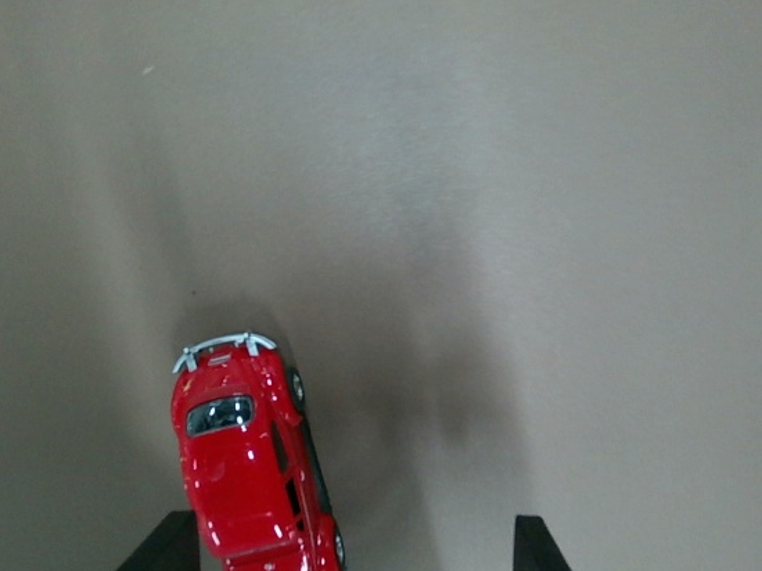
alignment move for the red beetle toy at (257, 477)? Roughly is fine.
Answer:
35 mm to the left and 11 mm up.
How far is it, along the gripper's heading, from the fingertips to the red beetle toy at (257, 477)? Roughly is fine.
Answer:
Still 13 mm.
